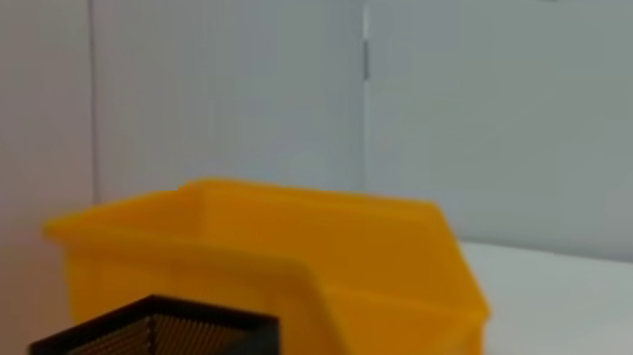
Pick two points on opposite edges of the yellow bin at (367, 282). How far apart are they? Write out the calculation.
Physical size ≈ 23.4 cm
Opposite edges: (68, 282), (482, 327)
Apparent size = √((482 - 68)² + (327 - 282)²) = 416 px
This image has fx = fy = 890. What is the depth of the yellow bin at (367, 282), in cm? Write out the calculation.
Distance = focal length · physical size / apparent size = 890 · 23.4 / 416 = 50.1 cm
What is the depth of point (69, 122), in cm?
58.9
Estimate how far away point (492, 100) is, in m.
0.887
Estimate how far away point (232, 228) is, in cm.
59.9
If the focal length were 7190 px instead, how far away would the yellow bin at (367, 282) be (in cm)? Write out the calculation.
Distance = focal length · physical size / apparent size = 7190 · 23.4 / 416 = 404.4 cm
